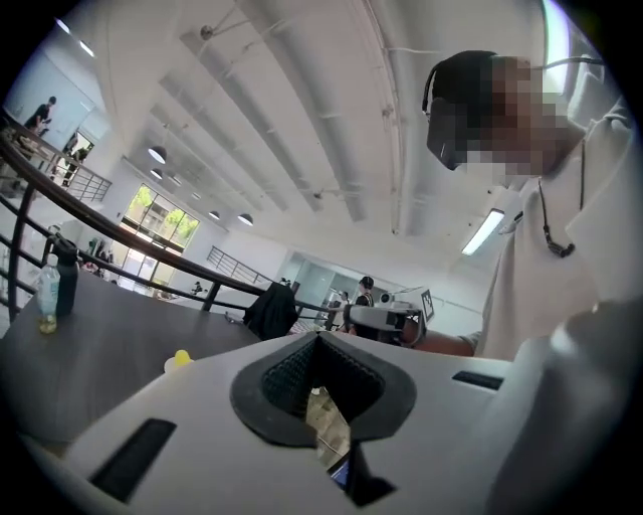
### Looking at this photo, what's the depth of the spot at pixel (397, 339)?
231 mm

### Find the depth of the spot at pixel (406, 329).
234 mm

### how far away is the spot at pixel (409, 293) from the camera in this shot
262 mm

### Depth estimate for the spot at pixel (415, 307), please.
245 mm

